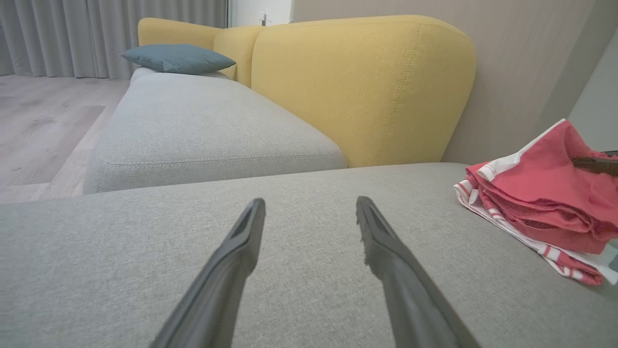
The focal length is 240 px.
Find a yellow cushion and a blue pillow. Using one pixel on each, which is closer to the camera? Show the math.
Yellow cushion: at (370, 76), depth ≈ 58.7 cm
Blue pillow: at (183, 58), depth ≈ 128.6 cm
Comparison: 58.7 < 128.6
Answer: yellow cushion
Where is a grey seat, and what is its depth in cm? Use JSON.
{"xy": [108, 250], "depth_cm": 17.7}
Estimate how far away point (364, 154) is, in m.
0.639
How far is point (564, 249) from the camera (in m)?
0.235
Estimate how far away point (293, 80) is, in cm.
93.3
